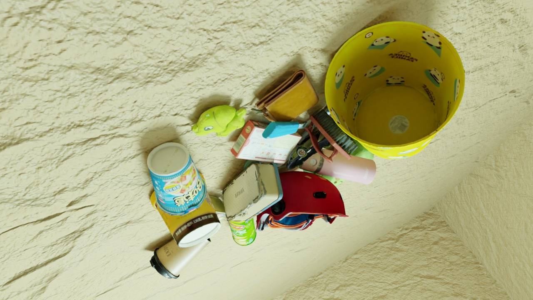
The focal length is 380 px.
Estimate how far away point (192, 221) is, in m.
0.718
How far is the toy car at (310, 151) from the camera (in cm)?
88.2
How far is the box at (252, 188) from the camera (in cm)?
85.3
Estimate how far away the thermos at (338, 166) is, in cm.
96.1
